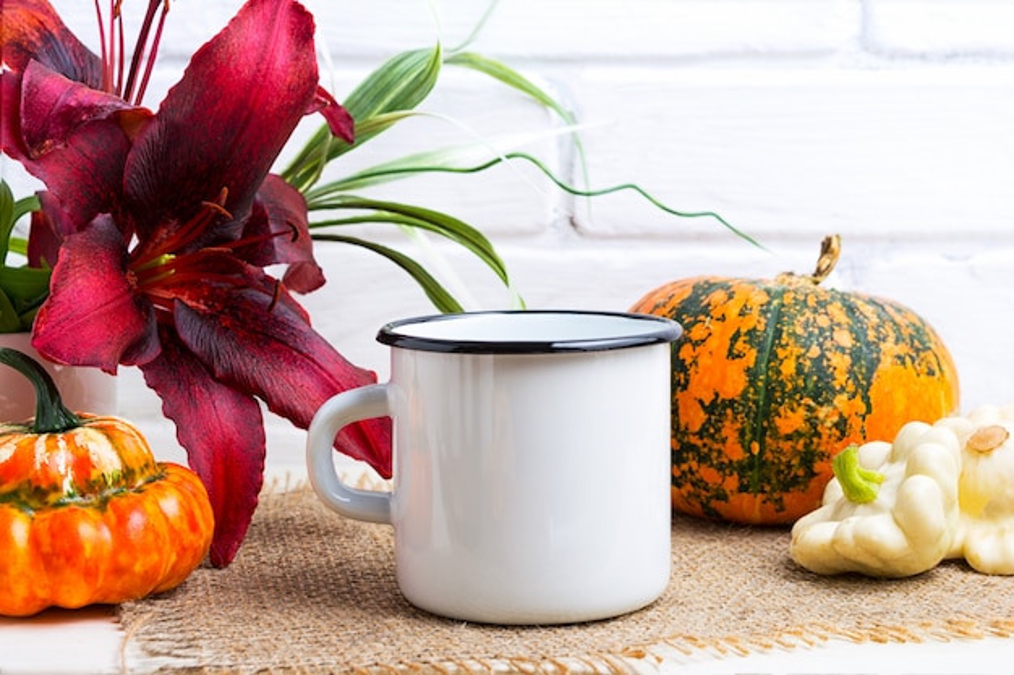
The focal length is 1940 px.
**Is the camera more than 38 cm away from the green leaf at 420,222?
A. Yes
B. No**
A.

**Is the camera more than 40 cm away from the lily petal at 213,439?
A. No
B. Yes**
B.

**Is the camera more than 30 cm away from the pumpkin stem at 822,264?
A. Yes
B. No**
A.

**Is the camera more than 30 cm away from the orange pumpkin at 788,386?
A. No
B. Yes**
B.

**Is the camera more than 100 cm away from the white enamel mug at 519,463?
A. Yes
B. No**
B.

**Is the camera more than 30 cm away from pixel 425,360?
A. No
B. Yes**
B.

